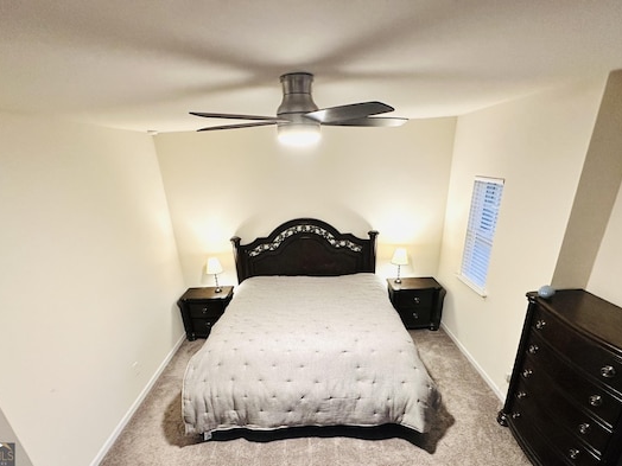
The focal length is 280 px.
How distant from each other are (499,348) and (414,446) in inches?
43.5

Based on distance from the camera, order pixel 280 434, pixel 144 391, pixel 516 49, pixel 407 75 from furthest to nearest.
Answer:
1. pixel 144 391
2. pixel 280 434
3. pixel 407 75
4. pixel 516 49

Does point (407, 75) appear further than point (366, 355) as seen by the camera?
No

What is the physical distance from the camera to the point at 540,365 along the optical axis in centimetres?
173

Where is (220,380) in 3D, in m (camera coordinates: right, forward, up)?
(-0.64, 2.03, -1.06)

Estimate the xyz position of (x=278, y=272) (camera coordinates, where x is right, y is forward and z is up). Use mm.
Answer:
(-384, 3439, -485)

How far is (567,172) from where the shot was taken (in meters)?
1.65

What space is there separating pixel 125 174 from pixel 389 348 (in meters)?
2.70

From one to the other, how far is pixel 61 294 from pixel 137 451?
4.23 feet

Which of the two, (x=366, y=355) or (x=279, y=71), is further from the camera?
(x=366, y=355)

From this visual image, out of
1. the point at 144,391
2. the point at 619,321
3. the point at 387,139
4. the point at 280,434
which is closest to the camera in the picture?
the point at 619,321

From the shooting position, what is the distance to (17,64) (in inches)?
37.6

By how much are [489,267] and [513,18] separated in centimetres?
222

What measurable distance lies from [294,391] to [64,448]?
1450 millimetres

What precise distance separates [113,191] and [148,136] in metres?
0.90

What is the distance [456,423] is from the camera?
2153 millimetres

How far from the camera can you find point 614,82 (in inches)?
55.2

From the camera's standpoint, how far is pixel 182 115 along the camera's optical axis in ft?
6.59

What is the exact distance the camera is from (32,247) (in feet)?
5.59

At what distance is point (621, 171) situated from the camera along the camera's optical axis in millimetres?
1554

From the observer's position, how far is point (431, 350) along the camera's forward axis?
300 cm

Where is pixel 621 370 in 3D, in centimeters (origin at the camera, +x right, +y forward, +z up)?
(152, 127, -68)

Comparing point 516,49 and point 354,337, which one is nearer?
point 516,49
